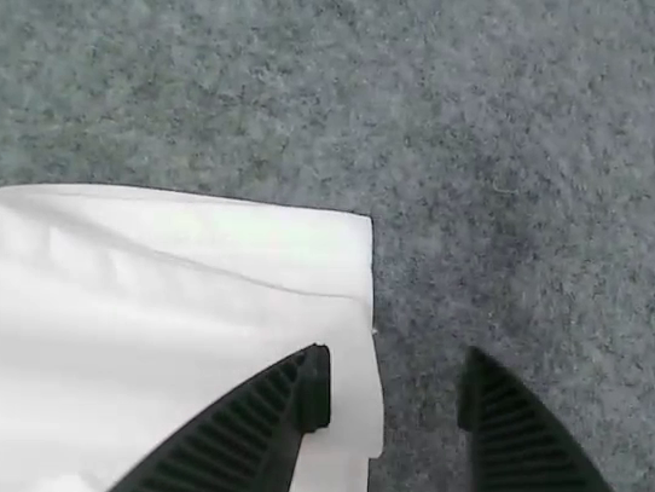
How much distance lies between the white shirt at (145, 310) and the spot at pixel (57, 202), point to point?
About 4 cm.
Now find how far the spot at pixel (638, 13) is from the spot at pixel (237, 349).
About 20 cm.
In this picture, how far from the camera is the spot at pixel (638, 13)?
About 21 cm.
Answer this for the image: the spot at pixel (549, 161) closer to the camera than the white shirt at (145, 310)?
No.
how far apart the spot at pixel (531, 306) and the spot at pixel (196, 302)
About 11 cm.
